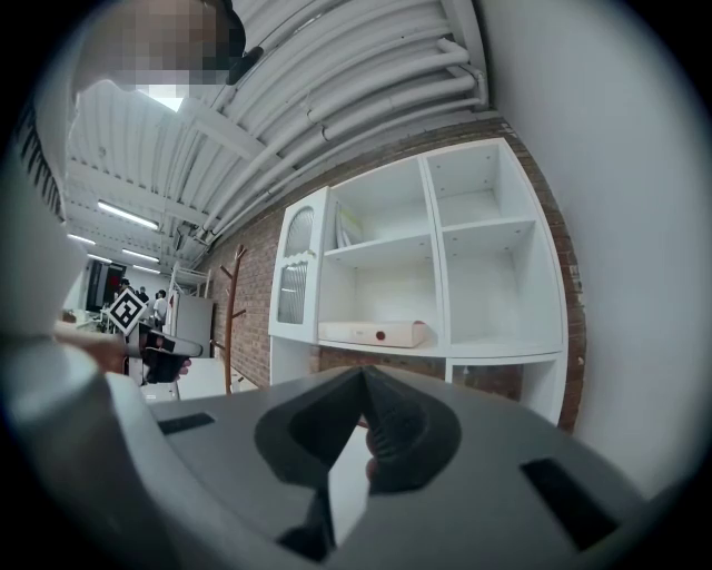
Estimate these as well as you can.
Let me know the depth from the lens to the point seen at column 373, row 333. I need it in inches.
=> 17.8 in
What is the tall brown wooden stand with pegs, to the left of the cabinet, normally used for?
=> Hanging coats and hats
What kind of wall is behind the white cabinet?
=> A brick wall
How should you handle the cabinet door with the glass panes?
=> Swing it slowly and gently so the glass doesn't knock against anything.
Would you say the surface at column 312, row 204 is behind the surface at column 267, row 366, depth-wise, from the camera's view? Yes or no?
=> no
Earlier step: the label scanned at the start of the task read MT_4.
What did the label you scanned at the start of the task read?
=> MT_4
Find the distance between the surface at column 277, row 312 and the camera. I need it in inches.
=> 26.8 in
